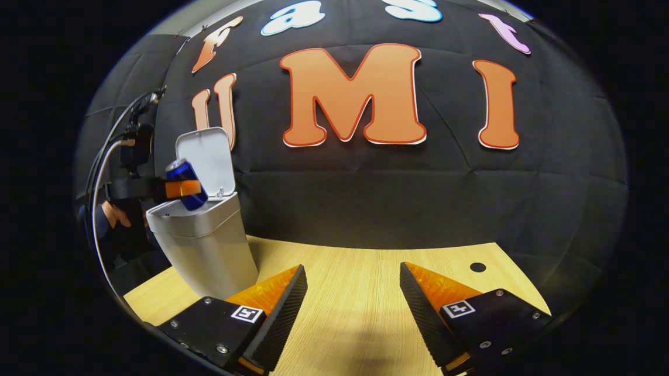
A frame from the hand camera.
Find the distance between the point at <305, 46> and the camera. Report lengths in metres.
~0.383 metres
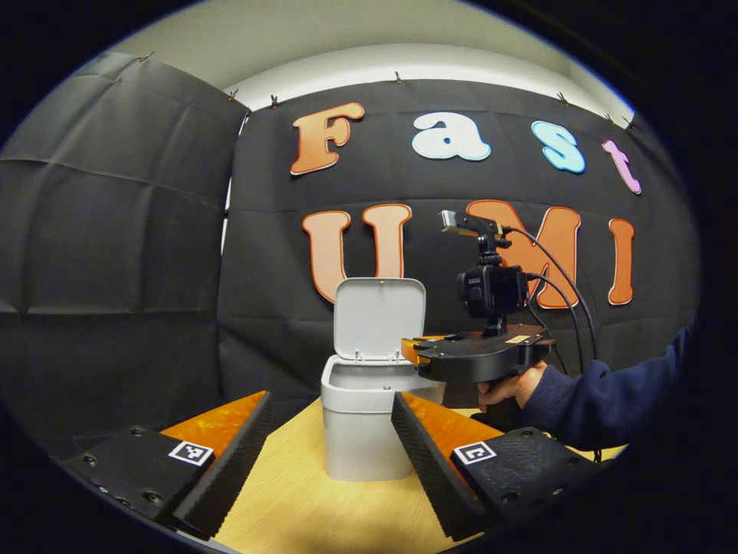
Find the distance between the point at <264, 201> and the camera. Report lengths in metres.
~0.790 metres
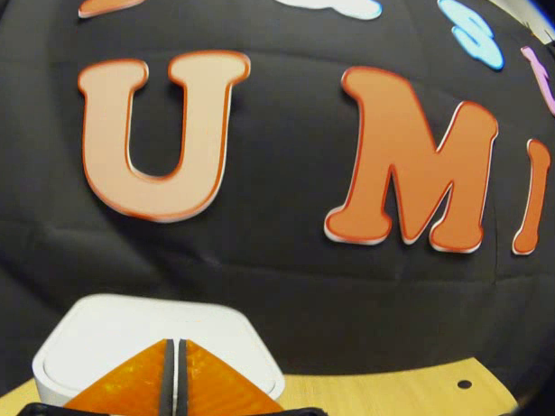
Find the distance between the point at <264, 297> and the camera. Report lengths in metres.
~0.499 metres
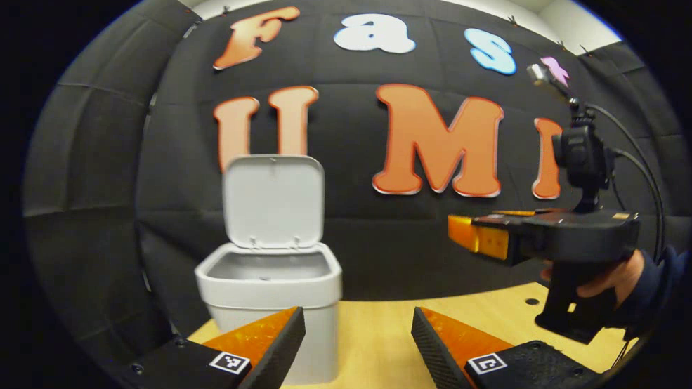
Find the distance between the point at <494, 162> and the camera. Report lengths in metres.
~0.540 metres
